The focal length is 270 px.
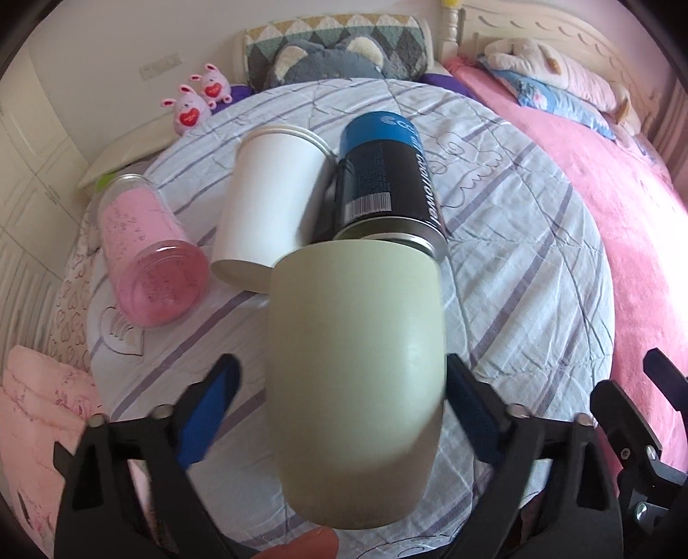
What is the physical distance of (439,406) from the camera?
8.7 centimetres

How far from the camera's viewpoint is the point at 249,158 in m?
0.14

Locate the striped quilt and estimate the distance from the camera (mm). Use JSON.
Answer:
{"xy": [515, 257], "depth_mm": 159}

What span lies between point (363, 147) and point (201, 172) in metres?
0.19

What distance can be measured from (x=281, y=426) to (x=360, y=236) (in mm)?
88

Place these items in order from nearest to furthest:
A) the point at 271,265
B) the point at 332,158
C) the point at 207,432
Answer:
the point at 207,432 < the point at 271,265 < the point at 332,158

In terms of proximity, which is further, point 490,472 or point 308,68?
point 308,68

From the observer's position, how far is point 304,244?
14.1 centimetres

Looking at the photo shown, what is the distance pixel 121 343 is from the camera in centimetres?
15.2

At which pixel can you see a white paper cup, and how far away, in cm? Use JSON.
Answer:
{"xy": [270, 198], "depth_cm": 13.3}

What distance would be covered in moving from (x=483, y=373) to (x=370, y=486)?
9.4 cm

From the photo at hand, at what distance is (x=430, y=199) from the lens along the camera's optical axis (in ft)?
0.41

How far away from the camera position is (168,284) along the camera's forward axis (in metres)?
0.14

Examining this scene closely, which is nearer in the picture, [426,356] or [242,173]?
[426,356]

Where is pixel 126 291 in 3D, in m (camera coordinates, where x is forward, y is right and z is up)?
(0.114, -0.119, -0.004)

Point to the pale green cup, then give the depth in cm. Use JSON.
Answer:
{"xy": [357, 378], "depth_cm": 7.7}

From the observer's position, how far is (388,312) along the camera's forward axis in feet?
0.27

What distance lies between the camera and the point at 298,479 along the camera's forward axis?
75mm

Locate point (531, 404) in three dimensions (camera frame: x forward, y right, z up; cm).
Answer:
(11.2, 11.3, -7.1)

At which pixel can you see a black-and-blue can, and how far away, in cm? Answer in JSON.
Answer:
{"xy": [386, 181], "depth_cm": 12.5}

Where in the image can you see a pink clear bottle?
[150, 257]

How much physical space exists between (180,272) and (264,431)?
0.343ft
